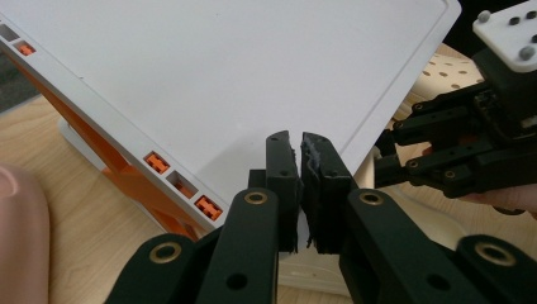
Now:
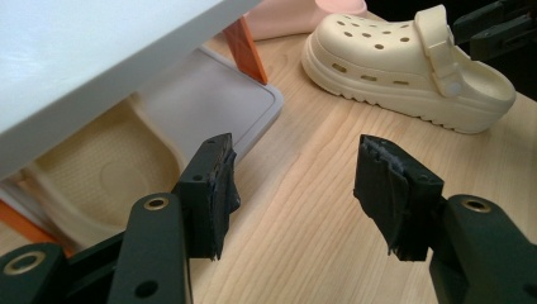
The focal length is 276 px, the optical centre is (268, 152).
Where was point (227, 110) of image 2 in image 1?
hidden
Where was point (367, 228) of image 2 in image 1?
hidden
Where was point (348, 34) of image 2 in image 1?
[426, 73]
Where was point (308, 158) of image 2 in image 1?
hidden
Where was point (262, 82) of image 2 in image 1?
hidden
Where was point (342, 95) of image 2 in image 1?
hidden
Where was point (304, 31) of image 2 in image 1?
hidden
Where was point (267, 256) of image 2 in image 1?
hidden
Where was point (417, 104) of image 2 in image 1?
hidden
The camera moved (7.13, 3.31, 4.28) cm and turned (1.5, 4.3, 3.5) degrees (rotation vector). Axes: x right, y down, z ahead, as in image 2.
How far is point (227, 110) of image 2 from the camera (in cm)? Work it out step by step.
In image 1: hidden, so can't triangulate
Depth by eye ≈ 28.2 cm
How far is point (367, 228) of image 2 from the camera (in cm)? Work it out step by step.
In image 1: hidden, so can't triangulate
Depth by eye ≈ 25.1 cm
